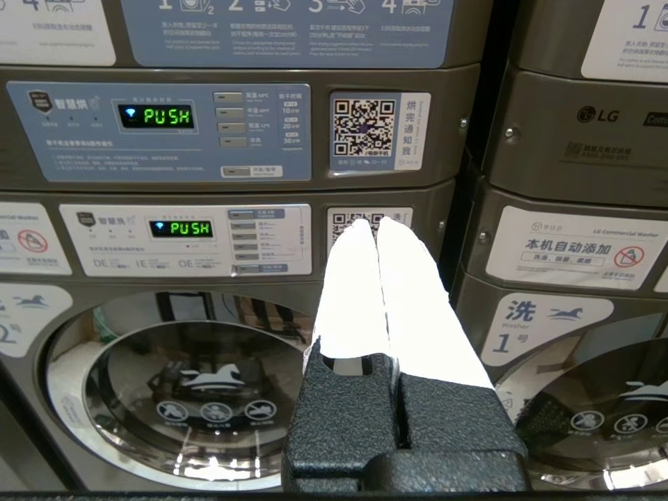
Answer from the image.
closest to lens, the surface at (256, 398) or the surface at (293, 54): The surface at (293, 54).
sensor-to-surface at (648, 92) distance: 422 mm.
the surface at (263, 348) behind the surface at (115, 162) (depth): 226 mm.
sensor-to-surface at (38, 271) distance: 561 mm.
